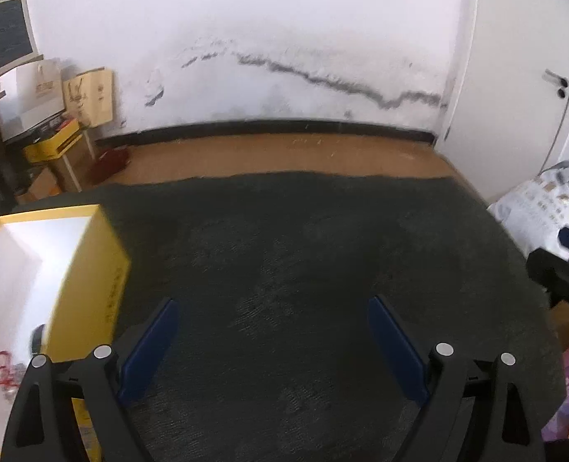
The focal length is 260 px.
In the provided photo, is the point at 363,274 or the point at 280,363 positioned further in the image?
the point at 363,274

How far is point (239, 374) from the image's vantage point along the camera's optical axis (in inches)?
8.92

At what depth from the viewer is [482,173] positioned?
1237 mm

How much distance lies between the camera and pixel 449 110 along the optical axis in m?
1.401

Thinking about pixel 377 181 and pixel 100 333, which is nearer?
pixel 100 333

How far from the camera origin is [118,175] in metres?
1.198

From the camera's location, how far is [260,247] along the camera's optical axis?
342mm

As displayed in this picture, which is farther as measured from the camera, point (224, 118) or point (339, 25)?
point (224, 118)

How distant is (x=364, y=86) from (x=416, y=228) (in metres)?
1.382

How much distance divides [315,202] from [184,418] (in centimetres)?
35.7

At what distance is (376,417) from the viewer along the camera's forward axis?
19.7cm

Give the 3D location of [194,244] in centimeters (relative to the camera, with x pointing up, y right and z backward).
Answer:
(-1.9, -12.5, -33.8)

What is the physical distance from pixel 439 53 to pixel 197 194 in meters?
1.850

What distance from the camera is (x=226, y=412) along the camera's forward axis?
0.197m

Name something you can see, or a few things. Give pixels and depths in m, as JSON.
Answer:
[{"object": "yellow box", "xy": [76, 292], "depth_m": 0.174}]

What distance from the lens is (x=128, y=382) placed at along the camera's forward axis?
59 mm

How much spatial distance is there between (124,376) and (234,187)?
39.1cm

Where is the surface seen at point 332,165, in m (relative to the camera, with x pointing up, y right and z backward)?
(0.356, 0.267, -1.343)
